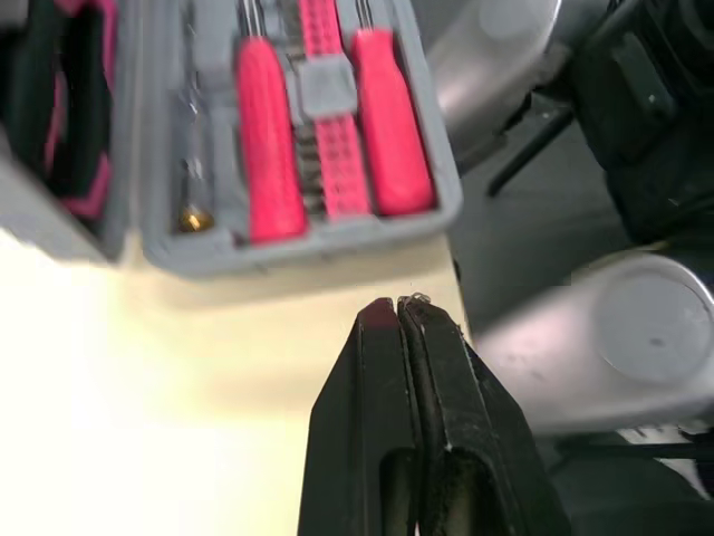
Q: Can you measure the spot at column 44, row 241 to the spot at column 370, row 307 in cm? Tell me briefly.
A: About 11.4 centimetres, straight-line.
Q: Can you measure the spot at column 642, row 153 to the spot at column 329, row 312 in cm? Tell me briefly.
A: About 25.4 centimetres, straight-line.
Q: Can you measure the spot at column 505, row 123 to the spot at column 359, row 96 in cm? Tell me briefly.
A: About 24.1 centimetres, straight-line.
Q: Please tell me the depth of the spot at column 505, row 123 as seen from the camera. [cm] Tell me briefly.
A: Looks like 38.1 centimetres.
Q: How far from the camera would you say the spot at column 359, row 96 is in cm? Tell me briefly.
A: I'd say 18.3 centimetres.
